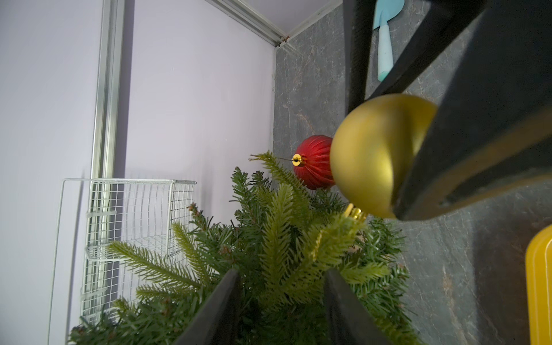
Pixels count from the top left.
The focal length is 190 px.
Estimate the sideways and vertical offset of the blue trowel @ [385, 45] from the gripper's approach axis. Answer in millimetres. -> right: 196 millimetres / up: 119 millimetres
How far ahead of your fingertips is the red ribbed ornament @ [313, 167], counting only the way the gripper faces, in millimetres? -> 112 millimetres
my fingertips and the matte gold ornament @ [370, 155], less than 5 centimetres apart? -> no
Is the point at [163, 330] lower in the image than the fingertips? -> yes
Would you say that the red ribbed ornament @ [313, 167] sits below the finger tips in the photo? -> no
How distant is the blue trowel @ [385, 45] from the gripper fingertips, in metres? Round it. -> 0.42 metres
